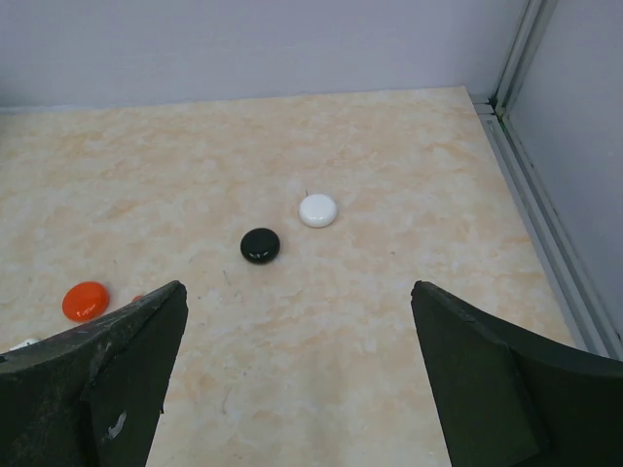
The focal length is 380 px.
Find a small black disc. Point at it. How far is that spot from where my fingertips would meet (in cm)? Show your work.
Where the fingertips would meet: at (301, 288), depth: about 14.9 cm
Small black disc: at (260, 245), depth: about 46.3 cm
Forward = object depth - fingertip depth = 46.3 - 14.9 = 31.4 cm
Right of the fingertips: about -5.8 cm
Down from the fingertips: about -0.9 cm
Distance = sqrt(forward^2 + right^2 + down^2) = sqrt(31.4^2 + (-5.8)^2 + (-0.9)^2) = 31.9 cm
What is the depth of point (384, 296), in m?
0.431
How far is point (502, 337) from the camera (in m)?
0.089
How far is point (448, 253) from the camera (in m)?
0.460
